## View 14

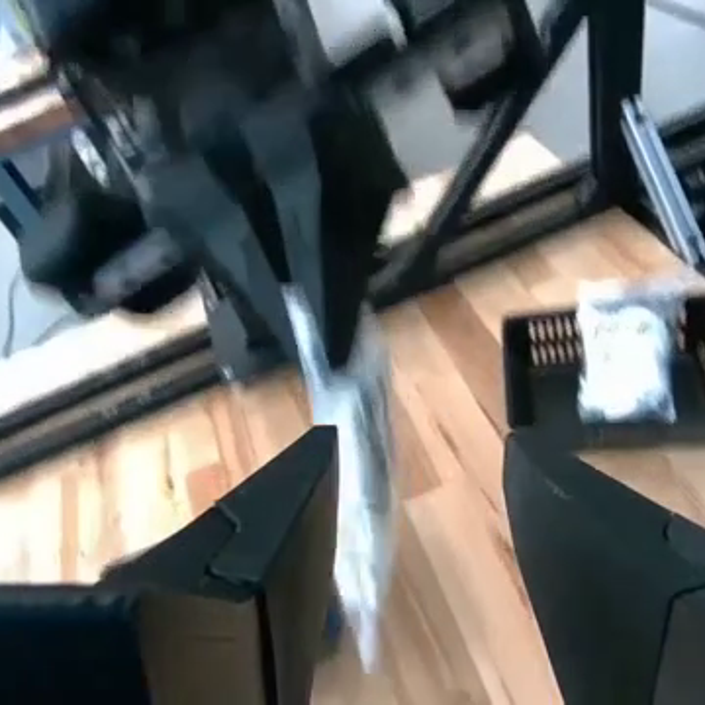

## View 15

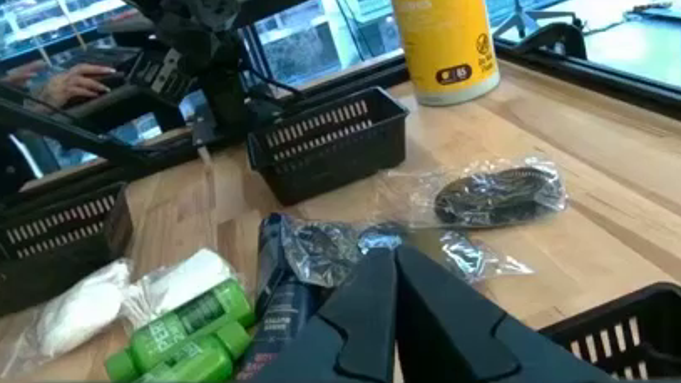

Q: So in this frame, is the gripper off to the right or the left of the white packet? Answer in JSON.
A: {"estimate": "right"}
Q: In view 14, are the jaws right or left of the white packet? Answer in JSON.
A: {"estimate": "left"}
